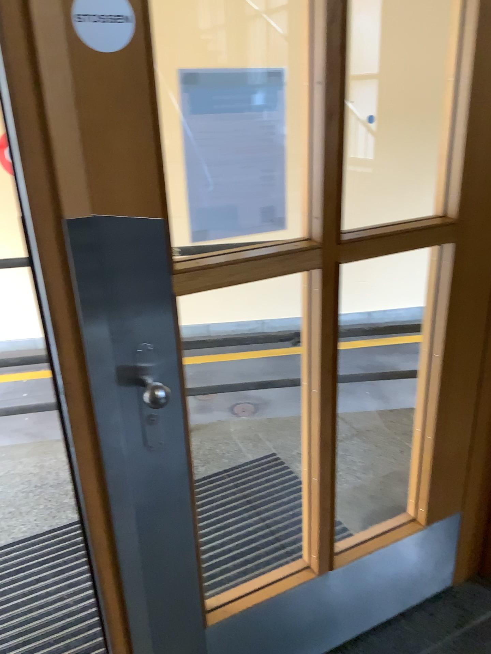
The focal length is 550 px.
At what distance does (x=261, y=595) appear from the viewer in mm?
1396

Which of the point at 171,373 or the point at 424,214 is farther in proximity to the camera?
the point at 424,214

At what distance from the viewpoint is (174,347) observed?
104 cm

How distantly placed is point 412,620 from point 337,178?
4.54 ft

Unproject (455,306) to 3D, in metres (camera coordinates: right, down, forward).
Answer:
(0.53, -0.03, 1.36)

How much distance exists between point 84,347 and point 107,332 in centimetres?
5

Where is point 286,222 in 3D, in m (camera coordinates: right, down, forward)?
(0.09, -0.21, 1.15)

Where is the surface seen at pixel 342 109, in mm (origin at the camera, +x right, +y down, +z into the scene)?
(191, -408, 1058)

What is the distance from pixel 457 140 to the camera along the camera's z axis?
3.93ft

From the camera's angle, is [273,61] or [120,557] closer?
[273,61]

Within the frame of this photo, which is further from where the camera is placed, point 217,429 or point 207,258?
point 217,429

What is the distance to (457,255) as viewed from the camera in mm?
1300

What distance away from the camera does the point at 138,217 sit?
3.07ft

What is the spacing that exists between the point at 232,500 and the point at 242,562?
1.00 feet

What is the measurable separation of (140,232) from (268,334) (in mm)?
1665

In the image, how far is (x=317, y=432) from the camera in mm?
1303

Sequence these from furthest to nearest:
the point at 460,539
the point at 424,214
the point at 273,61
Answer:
the point at 460,539, the point at 424,214, the point at 273,61

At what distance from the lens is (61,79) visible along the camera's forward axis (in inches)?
31.5

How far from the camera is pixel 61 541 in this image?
6.54ft

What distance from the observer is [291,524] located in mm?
2066

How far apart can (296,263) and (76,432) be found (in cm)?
54

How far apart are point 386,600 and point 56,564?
1116 mm

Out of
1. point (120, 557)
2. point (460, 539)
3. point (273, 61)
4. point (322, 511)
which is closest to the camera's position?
point (273, 61)
